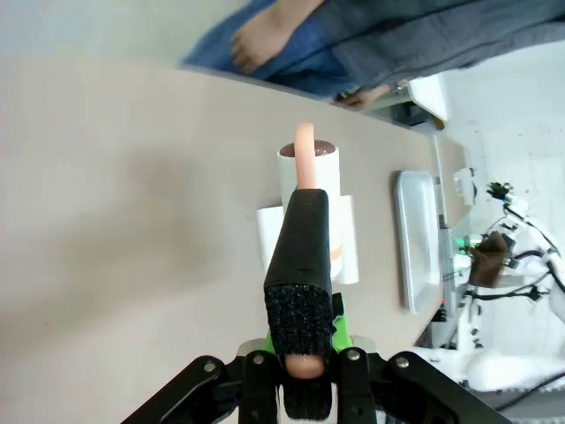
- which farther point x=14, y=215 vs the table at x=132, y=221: table at x=132, y=221
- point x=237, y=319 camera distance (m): 0.355
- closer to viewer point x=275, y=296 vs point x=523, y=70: point x=275, y=296
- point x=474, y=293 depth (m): 2.216
